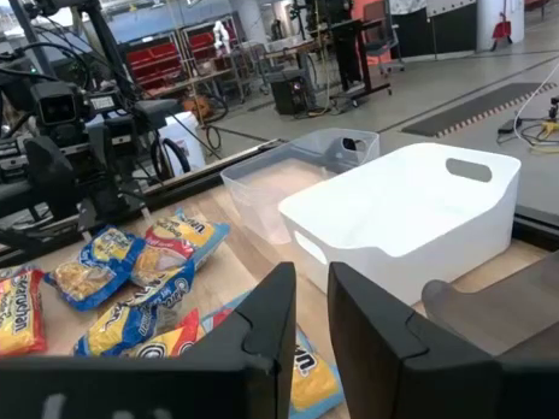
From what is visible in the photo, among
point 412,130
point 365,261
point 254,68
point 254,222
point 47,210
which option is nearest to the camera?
point 365,261

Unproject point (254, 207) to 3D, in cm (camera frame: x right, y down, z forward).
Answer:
(-3.1, -0.2, 48.6)

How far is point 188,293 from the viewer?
1.411 ft

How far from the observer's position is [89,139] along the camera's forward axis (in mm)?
576

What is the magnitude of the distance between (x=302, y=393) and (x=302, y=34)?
15.893ft

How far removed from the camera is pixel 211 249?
47.9cm

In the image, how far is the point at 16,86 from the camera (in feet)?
1.80

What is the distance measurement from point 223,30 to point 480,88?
310.4 cm

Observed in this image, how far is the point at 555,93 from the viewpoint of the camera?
3322 millimetres

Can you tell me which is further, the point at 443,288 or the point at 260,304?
the point at 443,288

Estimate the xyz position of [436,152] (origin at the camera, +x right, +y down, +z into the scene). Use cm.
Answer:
(17.9, -6.5, 44.3)

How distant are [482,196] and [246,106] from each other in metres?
5.16

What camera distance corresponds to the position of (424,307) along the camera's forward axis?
0.32 metres

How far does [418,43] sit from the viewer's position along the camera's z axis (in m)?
5.17

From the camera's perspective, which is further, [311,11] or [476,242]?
[311,11]

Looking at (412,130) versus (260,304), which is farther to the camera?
(412,130)

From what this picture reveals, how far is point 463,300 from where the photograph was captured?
30.9cm

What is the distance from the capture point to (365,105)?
4353mm

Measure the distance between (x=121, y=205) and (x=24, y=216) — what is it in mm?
519

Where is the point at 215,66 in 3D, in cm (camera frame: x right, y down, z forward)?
(-84.3, -186.4, 508.4)

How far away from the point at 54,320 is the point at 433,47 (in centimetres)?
570.1

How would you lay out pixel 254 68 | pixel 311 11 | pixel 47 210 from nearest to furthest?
pixel 47 210 < pixel 311 11 < pixel 254 68

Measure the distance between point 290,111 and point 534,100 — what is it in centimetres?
250.8
